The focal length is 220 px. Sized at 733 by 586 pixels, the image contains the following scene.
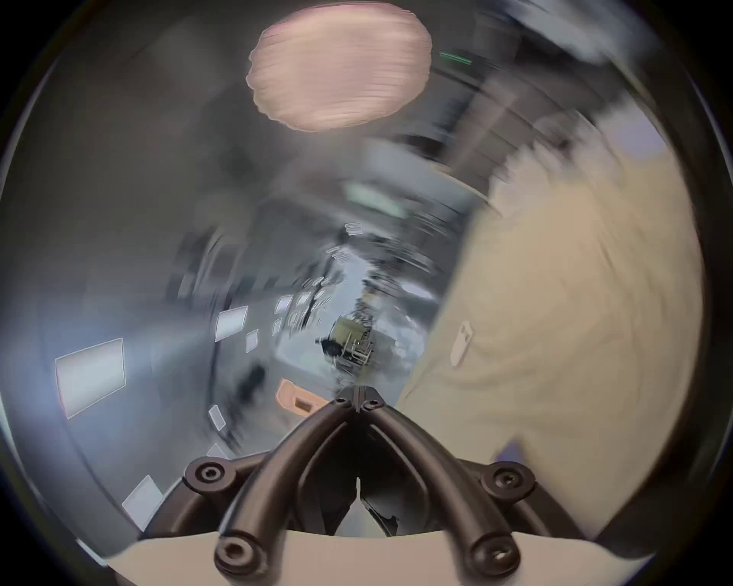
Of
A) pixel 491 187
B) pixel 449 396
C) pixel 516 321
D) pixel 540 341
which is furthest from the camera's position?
pixel 491 187

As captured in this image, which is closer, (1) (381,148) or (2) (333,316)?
(1) (381,148)

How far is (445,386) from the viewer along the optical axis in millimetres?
774

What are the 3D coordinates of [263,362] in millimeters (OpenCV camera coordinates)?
(-3703, 2451, 7001)

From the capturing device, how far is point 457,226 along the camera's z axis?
3.133m

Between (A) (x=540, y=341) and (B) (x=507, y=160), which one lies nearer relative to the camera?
(A) (x=540, y=341)

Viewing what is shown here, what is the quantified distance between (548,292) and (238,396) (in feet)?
27.604

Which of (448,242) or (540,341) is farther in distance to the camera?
(448,242)

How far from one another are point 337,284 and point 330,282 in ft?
0.772

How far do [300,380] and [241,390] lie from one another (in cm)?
216.3

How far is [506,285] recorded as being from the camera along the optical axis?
0.654 meters

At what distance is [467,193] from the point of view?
2.794 metres

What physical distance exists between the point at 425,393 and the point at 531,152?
3.843 ft

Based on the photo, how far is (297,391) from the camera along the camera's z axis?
701.0 cm

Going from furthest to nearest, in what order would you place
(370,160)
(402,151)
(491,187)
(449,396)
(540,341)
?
(370,160) > (402,151) > (491,187) > (449,396) > (540,341)

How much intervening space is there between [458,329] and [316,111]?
4.608 feet

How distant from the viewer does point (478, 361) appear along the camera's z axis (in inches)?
25.13

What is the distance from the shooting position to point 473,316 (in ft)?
2.624

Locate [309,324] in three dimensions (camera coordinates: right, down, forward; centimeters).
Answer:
(-197.3, 105.4, 731.5)

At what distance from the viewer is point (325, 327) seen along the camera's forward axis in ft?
24.011

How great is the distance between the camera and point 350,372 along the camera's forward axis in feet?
22.202

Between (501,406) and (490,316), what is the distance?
1.085ft

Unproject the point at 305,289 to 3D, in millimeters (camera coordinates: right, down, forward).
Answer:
(-2120, -153, 7386)
